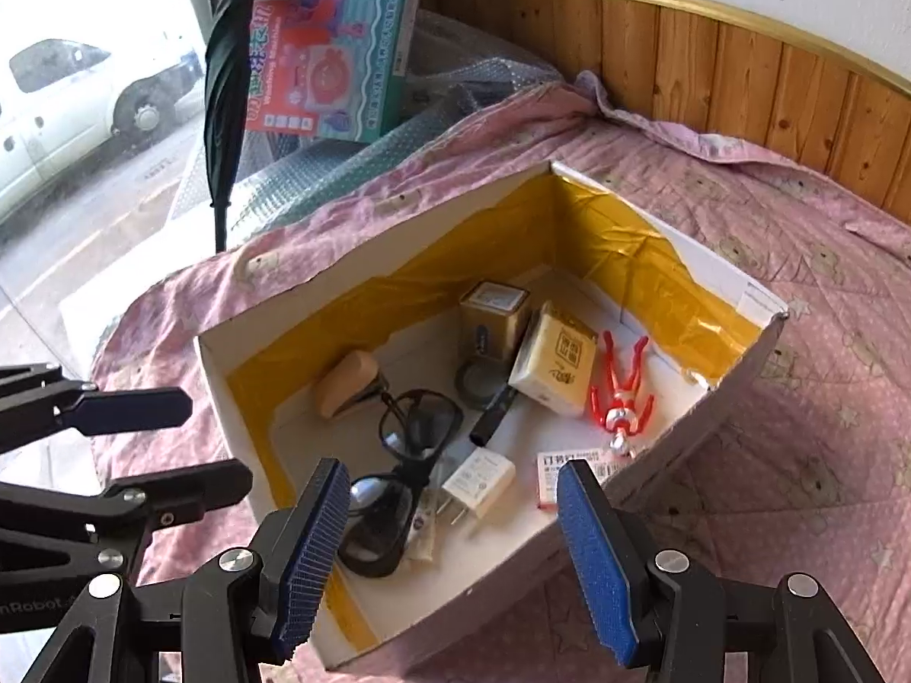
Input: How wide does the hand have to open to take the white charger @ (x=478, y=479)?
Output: 4.2 centimetres
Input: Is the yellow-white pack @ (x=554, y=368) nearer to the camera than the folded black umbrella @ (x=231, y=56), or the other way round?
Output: the yellow-white pack
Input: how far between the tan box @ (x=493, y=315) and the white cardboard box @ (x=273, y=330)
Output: 15.9 centimetres
